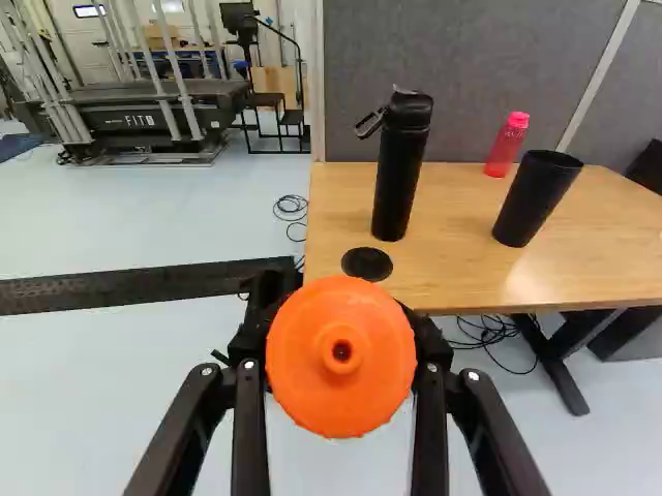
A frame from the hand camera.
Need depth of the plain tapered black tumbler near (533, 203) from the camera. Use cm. Roughly 42.5 cm from the viewpoint.
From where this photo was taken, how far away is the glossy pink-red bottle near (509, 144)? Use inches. It's 26.8 in away.
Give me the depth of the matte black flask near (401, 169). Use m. It's 0.394 m away.
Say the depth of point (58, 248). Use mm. Somewhere near 1476 mm.
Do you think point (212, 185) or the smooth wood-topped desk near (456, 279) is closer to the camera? Should be the smooth wood-topped desk near (456, 279).
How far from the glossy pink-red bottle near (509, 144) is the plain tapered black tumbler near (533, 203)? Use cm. Best guess: 36.5 cm.
